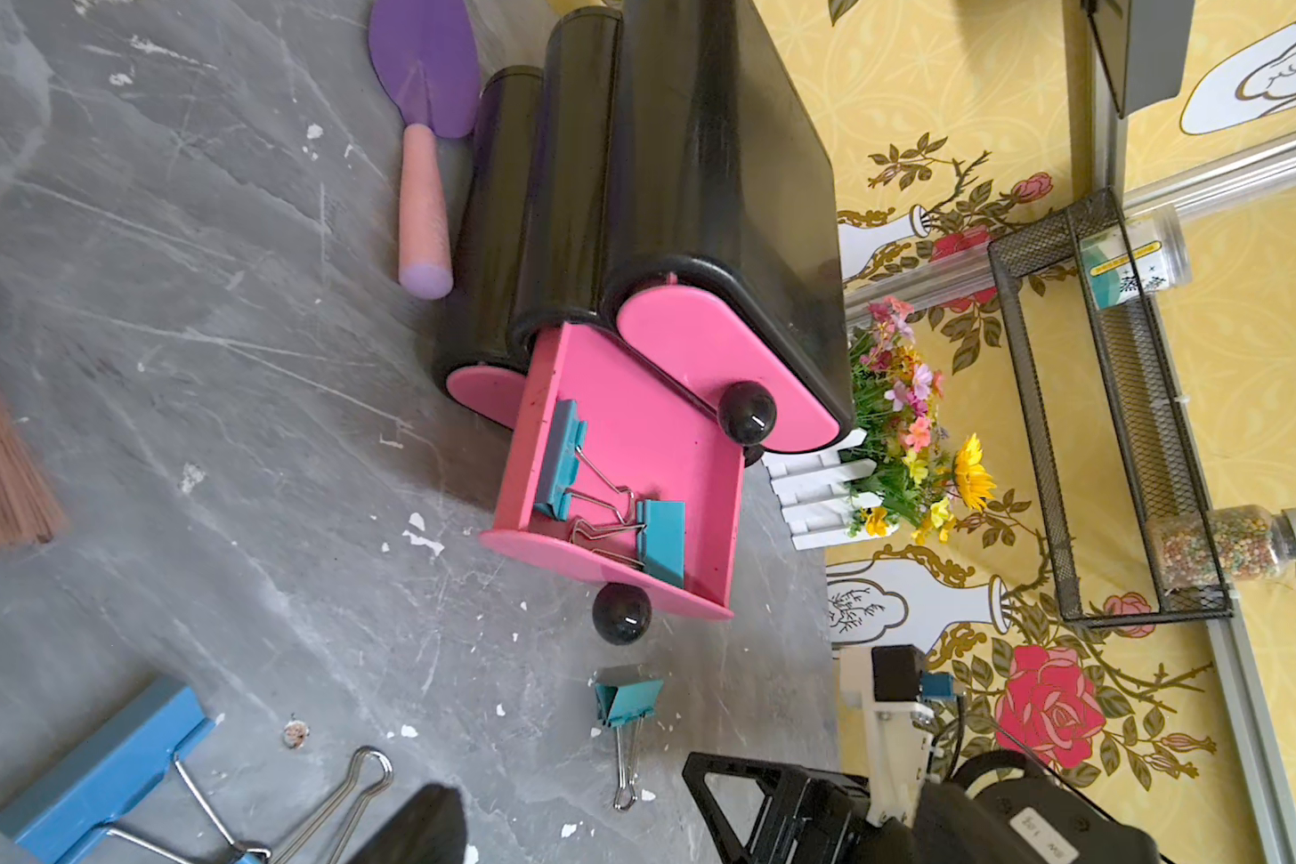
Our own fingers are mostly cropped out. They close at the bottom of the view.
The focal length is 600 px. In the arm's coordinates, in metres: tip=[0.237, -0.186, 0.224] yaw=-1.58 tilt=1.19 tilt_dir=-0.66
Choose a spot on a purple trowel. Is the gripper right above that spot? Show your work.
Purple trowel: at (423, 54)
Spot straight below the gripper: (164, 767)
Offset right in the image ≈ 0.032 m
Offset up in the image ≈ 0.358 m
Image right, in the arm's axes = (cos(yaw), sin(yaw)) = (cos(-1.58), sin(-1.58)) = (-0.009, -1.000)
Image up, in the arm's axes = (-sin(yaw), cos(yaw)) = (1.000, -0.009)
Move = offset right × image right + offset up × image up = 0.032 × (-0.009, -1.000) + 0.358 × (1.000, -0.009) = (0.358, -0.035) m
Goal = tip + move = (0.237, -0.186) + (0.358, -0.035) = (0.595, -0.221) m
Distance to move = √(0.358² + (-0.035)²) = 0.360 m
Lined up (within 0.02 m)? 0.360 ≥ 0.02, so no
